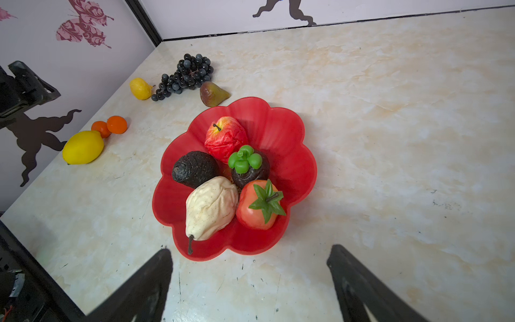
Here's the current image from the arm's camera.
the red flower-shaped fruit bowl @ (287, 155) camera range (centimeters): 29
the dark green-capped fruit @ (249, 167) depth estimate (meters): 0.26
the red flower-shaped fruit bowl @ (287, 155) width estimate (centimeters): 24
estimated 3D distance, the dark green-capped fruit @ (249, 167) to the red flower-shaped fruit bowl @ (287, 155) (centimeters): 7
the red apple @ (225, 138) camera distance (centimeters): 28
